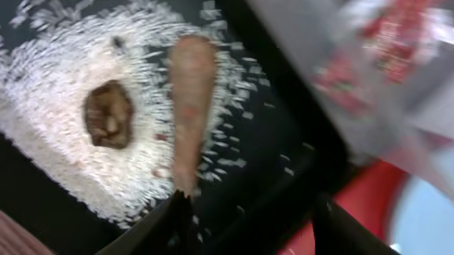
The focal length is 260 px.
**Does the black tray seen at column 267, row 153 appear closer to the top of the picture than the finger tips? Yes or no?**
Yes.

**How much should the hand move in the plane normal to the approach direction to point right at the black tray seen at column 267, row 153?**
You'd move 1.4 centimeters to the right and 5.3 centimeters down.

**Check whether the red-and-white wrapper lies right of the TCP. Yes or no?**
Yes

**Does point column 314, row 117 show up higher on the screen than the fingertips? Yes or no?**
Yes.

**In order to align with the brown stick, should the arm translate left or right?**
Left for the brown stick.

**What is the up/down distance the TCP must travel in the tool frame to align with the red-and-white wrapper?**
Move 3.9 centimeters up.

